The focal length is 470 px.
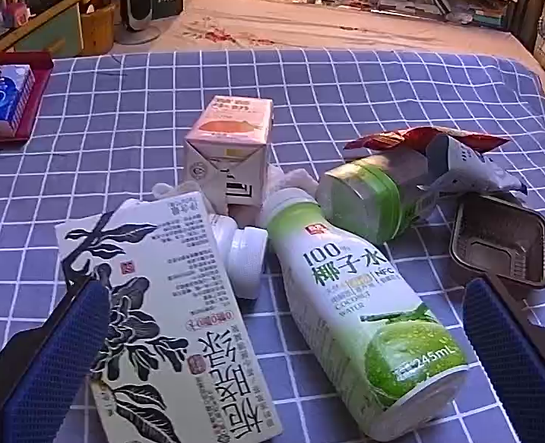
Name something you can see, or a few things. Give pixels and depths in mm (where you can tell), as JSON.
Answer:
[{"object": "flower-print carton", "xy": [171, 333], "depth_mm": 191}, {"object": "green coconut-water bottle", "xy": [361, 318]}, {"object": "small pink carton", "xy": [229, 147], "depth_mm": 264}, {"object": "brown plastic tray", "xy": [502, 250], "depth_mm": 300}, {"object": "green-capped bottle", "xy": [372, 193], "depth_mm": 268}]

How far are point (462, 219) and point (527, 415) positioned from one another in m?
0.23

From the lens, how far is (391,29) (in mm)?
2088

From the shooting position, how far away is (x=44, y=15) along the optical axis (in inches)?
62.74

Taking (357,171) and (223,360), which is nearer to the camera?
(223,360)

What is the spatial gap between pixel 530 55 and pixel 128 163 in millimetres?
2293

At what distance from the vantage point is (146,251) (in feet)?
0.66

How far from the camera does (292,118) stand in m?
0.41

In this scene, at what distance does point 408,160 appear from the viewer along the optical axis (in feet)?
0.96

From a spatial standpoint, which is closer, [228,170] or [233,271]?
[233,271]

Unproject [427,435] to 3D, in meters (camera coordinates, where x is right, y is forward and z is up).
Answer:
(0.076, 0.208, -0.109)

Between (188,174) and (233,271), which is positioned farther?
(188,174)

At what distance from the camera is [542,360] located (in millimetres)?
75

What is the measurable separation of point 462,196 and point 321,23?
1997 millimetres

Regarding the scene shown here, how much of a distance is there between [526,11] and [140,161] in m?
2.50

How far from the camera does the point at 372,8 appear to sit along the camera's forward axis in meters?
2.29

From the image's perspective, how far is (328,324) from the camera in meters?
0.21

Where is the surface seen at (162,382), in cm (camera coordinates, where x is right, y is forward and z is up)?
(-4.5, 18.3, -6.8)
